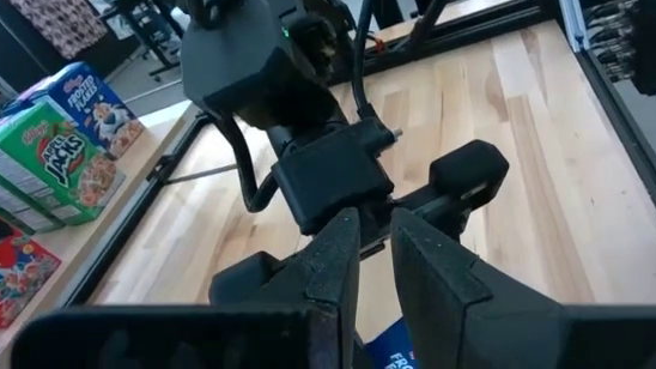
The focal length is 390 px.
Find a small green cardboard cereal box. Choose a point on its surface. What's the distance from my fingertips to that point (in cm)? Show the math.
Where the fingertips would meet: pixel (375, 224), depth ≈ 11.0 cm
Small green cardboard cereal box: pixel (42, 155), depth ≈ 39.8 cm
Ahead = object depth − fingertip depth = 39.8 − 11.0 = 28.8 cm
Right of the fingertips ≈ -31.8 cm
Down from the fingertips ≈ -2.1 cm
Total distance = √(ahead² + right² + down²) = √(28.8² + (-31.8)² + (-2.1)²) = 43.0 cm
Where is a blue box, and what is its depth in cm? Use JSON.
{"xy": [79, 95], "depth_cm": 50.6}
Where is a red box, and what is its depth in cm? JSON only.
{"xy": [5, 266], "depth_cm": 35.0}
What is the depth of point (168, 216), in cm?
66.1
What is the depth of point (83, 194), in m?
0.42
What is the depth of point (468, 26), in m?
0.67
